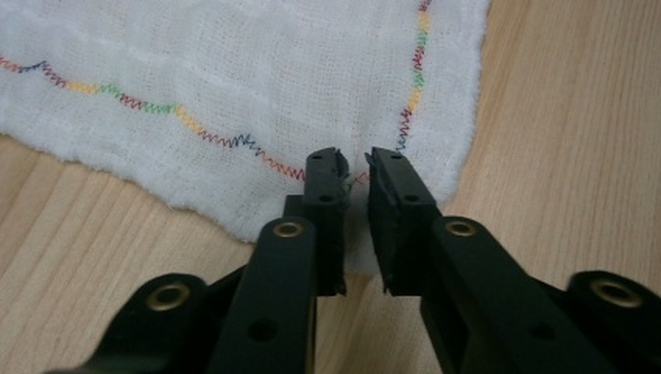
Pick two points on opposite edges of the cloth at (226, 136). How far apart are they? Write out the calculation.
True size ≈ 17.4 cm
Edges: (13, 136), (471, 136)
Size in the image = 471 - 13 = 458 px
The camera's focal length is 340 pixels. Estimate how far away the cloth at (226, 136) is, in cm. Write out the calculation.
Distance = focal length * true size / size in the image = 340 * 17.4 / 458 = 12.9 cm
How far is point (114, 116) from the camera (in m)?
0.131
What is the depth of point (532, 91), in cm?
13.8
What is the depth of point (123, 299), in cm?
10.6
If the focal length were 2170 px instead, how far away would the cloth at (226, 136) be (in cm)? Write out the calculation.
Distance = focal length * true size / size in the image = 2170 * 17.4 / 458 = 82.4 cm
